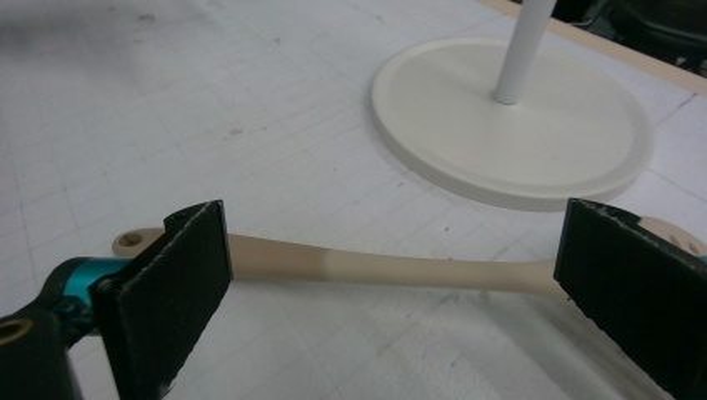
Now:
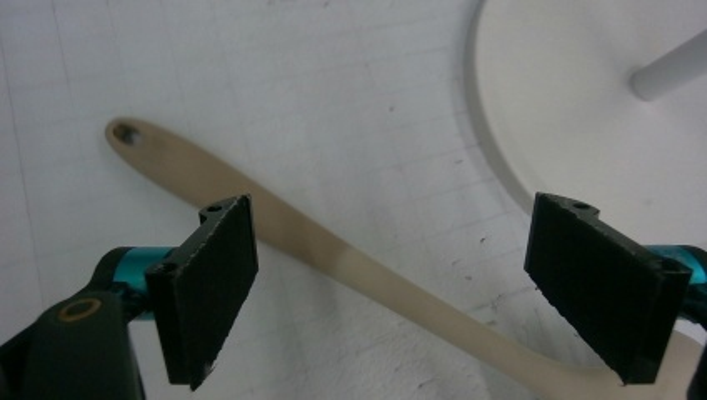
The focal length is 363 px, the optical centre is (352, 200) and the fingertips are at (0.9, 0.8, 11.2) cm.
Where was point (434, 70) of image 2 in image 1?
[356, 139]
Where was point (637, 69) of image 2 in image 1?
[491, 90]
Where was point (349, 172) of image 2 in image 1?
[318, 218]
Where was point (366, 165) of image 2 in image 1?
[329, 209]
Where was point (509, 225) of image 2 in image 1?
[462, 211]
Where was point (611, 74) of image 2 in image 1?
[477, 97]
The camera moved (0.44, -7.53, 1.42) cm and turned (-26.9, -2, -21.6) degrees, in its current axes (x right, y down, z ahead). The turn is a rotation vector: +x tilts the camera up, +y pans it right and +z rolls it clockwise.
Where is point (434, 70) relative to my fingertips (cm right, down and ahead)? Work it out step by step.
Match in image 1: (356, 139)
Lens distortion: small
Without the rotation = (356, 139) rotated by (26.9, 2, 21.6) degrees = (435, -53)
Shift in y = -53 − 70 = -123 px
Pixels from centre = -53 − 200 = -253 px
Depth = (focal length × move down − pixels from centre × move ahead) / shift = (363 × (-7.53) − (-253) × 1.42) / (-123) = (-2733.39 − (-359.26)) / (-123) = -2374.13 / (-123) = 19.3 cm
Right of the camera = (x − centre x) × depth / focal length = (434 − 352) × 19.3 / 363 = 4.4 cm
Down from the camera = (y − centre y) × depth / focal length = (70 − 200) × 19.3 / 363 = -6.9 cm
From the fingertips = (right, down, depth) − fingertips = (4.4, -6.9, 19.3) − (0.9, 0.8, 11.2) = (3.5, -7.7, 8.1) cm
Is that point where the fingertips would close? no
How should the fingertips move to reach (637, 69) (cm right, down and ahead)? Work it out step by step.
Match in image 1: (491, 90)
Lens distortion: small
Without the rotation = (491, 90) rotated by (26.9, 2, 21.6) degrees = (623, -55)
Shift in y = -55 − 69 = -124 px
Pixels from centre = -55 − 200 = -255 px
Depth = (focal length × move down − pixels from centre × move ahead) / shift = (363 × (-7.53) − (-255) × 1.42) / (-124) = (-2733.39 − (-362.1)) / (-124) = -2371.29 / (-124) = 19.1 cm
Right of the camera ≈ 15.2 cm
Down from the camera ≈ -7.0 cm
From the fingertips = (right, down, depth) − fingertips = (15.2, -7.0, 19.1) − (0.9, 0.8, 11.2) = (14.3, -7.8, 7.9) cm
Is that point where the fingertips would close? no
